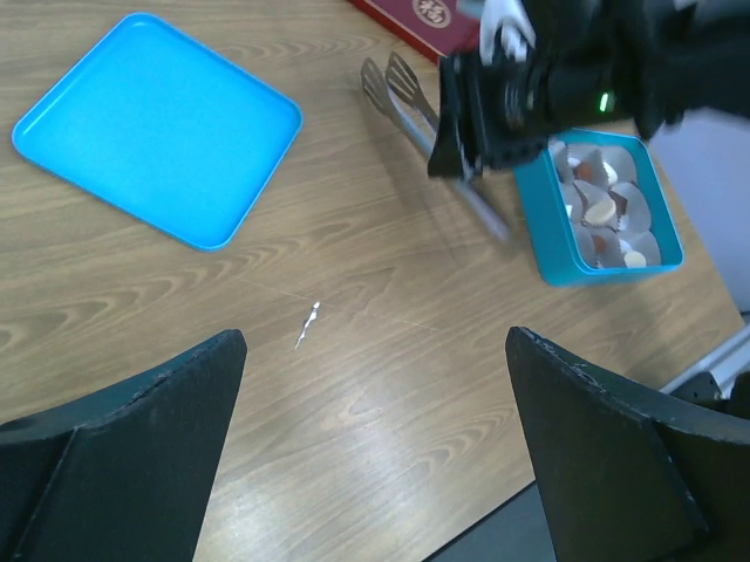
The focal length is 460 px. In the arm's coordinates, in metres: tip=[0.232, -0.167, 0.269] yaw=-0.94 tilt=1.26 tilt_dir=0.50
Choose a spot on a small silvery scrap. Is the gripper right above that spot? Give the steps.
Small silvery scrap: pixel (308, 322)
Spot straight below the gripper: (259, 406)
Error right in the picture ≈ 0.038 m
Error up in the picture ≈ 0.075 m
Picture right, in the arm's axes = (cos(yaw), sin(yaw)) = (cos(-0.94), sin(-0.94)) = (0.590, -0.808)
Picture up, in the arm's axes = (-sin(yaw), cos(yaw)) = (0.808, 0.590)
Move = error right * picture right + error up * picture up = 0.038 * (0.590, -0.808) + 0.075 * (0.808, 0.590) = (0.083, 0.014) m
Goal = tip + move = (0.232, -0.167) + (0.083, 0.014) = (0.315, -0.153) m
Length of the move = sqrt(0.083^2 + 0.014^2) = 0.084 m
Lined up (within 0.02 m)? 0.084 >= 0.02, so no
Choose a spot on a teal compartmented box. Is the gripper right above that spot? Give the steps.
Teal compartmented box: pixel (541, 223)
Spot straight below the gripper: (259, 406)
Error right in the picture ≈ 0.302 m
Error up in the picture ≈ 0.213 m
Picture right, in the arm's axes = (cos(yaw), sin(yaw)) = (cos(-0.94), sin(-0.94)) = (0.590, -0.808)
Picture up, in the arm's axes = (-sin(yaw), cos(yaw)) = (0.808, 0.590)
Move = error right * picture right + error up * picture up = 0.302 * (0.590, -0.808) + 0.213 * (0.808, 0.590) = (0.350, -0.118) m
Goal = tip + move = (0.232, -0.167) + (0.350, -0.118) = (0.582, -0.285) m
Length of the move = sqrt(0.350^2 + (-0.118)^2) = 0.369 m
Lined up (within 0.02 m)? 0.369 >= 0.02, so no
